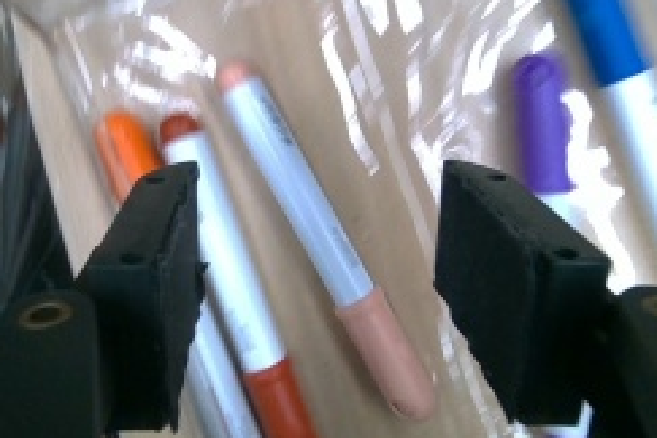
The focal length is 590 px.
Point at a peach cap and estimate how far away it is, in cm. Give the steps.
Location: (385, 352)
Edges: (372, 369), (410, 348)
Apparent size = √((410 - 372)² + (369 - 348)²) = 43 px
Physical size ≈ 1.5 cm
Distance = focal length · physical size / apparent size = 590 · 1.5 / 43 = 20.6 cm
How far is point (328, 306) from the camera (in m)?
0.206
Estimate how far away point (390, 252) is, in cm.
20.6
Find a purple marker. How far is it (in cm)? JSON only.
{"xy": [547, 128], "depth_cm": 19.2}
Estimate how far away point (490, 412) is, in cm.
20.6
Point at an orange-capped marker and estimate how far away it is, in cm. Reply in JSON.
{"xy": [231, 287], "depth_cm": 19.2}
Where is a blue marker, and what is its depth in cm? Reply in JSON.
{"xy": [628, 98], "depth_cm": 19.1}
